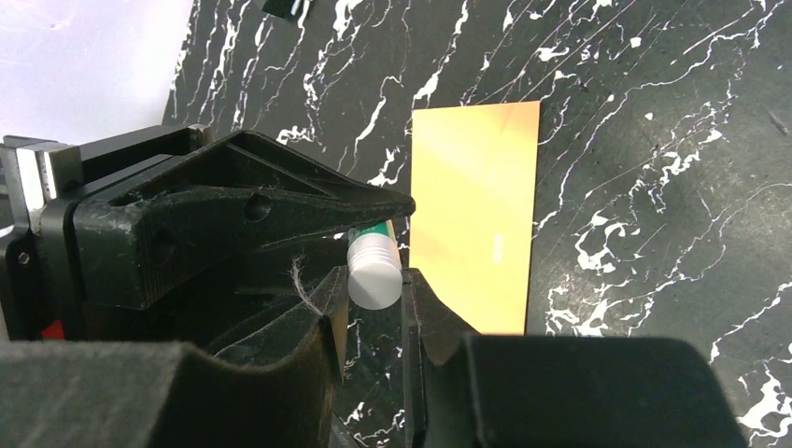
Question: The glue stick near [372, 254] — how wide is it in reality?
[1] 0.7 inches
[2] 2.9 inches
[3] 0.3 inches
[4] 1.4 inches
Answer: [1]

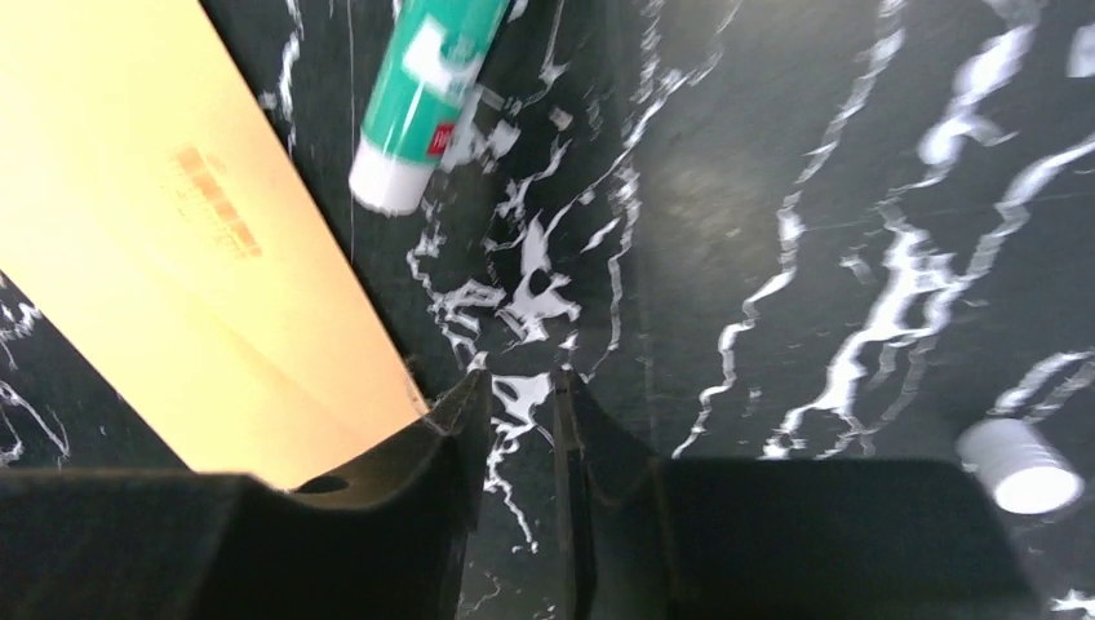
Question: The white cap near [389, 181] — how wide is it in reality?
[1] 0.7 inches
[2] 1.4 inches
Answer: [1]

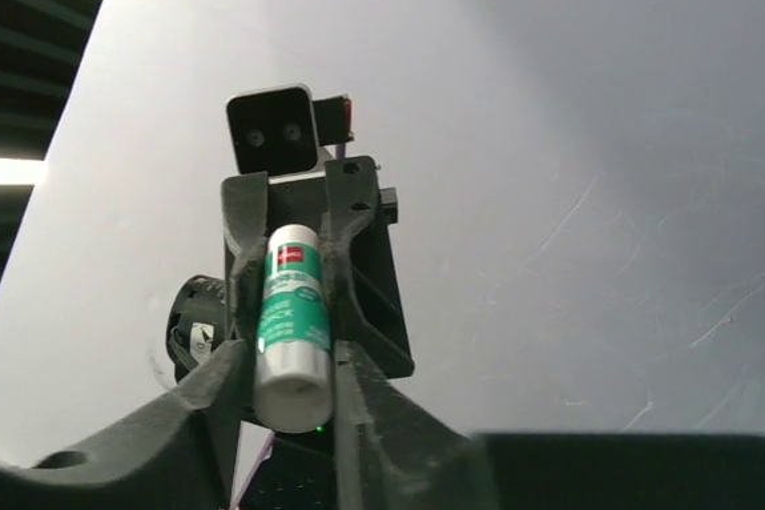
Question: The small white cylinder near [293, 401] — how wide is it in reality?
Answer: 0.7 inches

